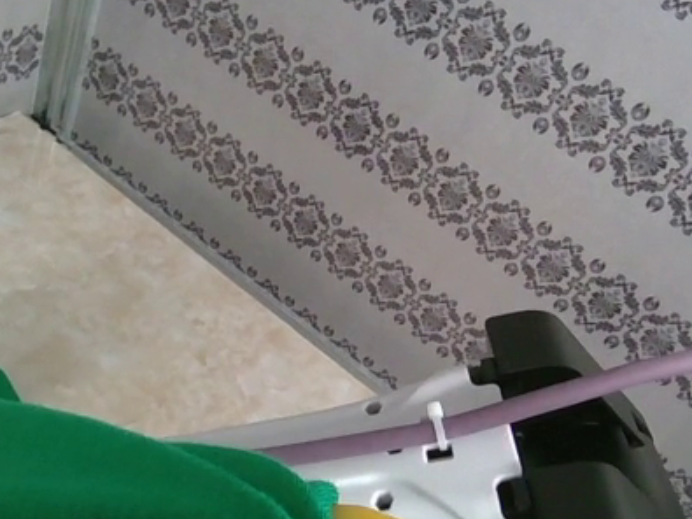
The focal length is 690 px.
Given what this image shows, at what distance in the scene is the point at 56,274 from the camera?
2.173 feet

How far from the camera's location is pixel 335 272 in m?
0.79

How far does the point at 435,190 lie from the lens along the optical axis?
2.255ft

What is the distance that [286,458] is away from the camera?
21.9 cm

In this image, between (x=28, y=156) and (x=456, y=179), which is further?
(x=28, y=156)

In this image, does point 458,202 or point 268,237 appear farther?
point 268,237

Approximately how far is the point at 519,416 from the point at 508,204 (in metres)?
0.47

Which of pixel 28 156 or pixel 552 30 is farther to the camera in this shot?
pixel 28 156

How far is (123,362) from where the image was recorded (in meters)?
0.62

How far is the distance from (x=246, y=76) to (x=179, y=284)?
0.23 metres

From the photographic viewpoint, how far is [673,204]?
1.945 ft

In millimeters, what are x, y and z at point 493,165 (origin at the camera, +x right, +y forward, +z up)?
(136, 650, 87)

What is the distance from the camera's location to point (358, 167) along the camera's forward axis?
71.7cm

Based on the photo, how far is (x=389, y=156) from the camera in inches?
27.37

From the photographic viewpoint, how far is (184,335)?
0.68 metres

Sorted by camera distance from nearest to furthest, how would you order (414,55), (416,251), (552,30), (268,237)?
(552,30) → (414,55) → (416,251) → (268,237)

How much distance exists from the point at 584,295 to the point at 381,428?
49.1 centimetres

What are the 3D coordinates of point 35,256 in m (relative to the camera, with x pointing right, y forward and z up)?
(-0.306, 0.668, 0.003)

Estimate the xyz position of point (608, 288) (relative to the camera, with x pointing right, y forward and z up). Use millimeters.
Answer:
(244, 648, -27)

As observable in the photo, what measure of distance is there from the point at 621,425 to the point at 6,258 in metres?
0.59

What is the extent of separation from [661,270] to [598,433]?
0.42 metres

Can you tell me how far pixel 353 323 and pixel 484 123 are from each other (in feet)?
0.93

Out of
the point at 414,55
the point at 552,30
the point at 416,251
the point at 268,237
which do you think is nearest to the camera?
the point at 552,30
